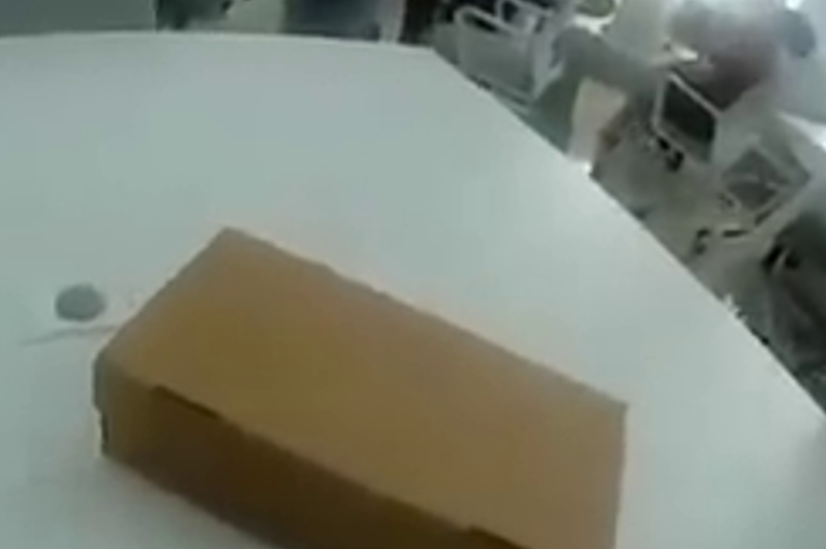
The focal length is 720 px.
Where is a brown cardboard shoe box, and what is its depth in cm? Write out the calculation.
Location: (330, 418)
Edge pixels: (123, 326), (611, 545)
Apparent span = sqrt((611 - 123)^2 + (545 - 326)^2) = 535 px
True span: about 30.0 cm
Depth = focal length * true span / apparent span = 720 * 30.0 / 535 = 40.4 cm
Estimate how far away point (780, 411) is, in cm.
66.7
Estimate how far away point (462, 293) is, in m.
0.663
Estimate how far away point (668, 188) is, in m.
2.754
